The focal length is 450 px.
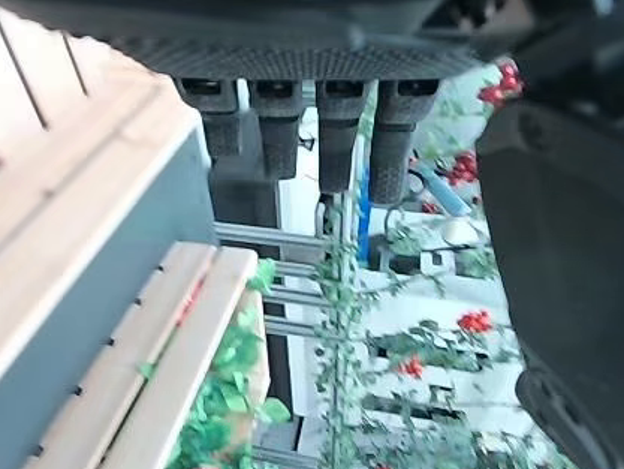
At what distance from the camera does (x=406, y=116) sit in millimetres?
116

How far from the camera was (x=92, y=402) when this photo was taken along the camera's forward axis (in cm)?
53.2

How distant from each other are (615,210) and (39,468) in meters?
0.574

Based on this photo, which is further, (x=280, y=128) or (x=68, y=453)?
(x=68, y=453)

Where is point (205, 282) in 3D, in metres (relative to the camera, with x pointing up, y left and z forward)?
(-0.071, 0.159, 0.678)

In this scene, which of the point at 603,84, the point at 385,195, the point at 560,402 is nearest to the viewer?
the point at 603,84

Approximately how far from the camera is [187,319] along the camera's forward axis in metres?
0.623

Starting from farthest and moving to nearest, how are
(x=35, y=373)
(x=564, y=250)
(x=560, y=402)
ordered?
(x=35, y=373) > (x=560, y=402) > (x=564, y=250)

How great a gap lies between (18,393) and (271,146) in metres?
0.463

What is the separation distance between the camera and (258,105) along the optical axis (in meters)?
0.128

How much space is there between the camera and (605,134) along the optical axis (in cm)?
7.1

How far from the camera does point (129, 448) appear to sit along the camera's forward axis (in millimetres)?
489

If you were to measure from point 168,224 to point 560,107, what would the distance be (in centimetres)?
70.0

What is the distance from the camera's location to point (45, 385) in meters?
0.499

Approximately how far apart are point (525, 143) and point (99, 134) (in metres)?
0.426

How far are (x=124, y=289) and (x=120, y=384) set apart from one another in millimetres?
132

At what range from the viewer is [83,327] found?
0.546m

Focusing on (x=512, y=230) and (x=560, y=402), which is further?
(x=560, y=402)

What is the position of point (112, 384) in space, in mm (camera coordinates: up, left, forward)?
(-180, 240, 549)

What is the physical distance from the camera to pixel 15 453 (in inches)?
18.46

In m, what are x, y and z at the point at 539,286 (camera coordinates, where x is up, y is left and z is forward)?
(-0.012, -0.053, 0.109)

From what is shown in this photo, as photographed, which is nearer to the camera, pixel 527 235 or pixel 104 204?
pixel 527 235
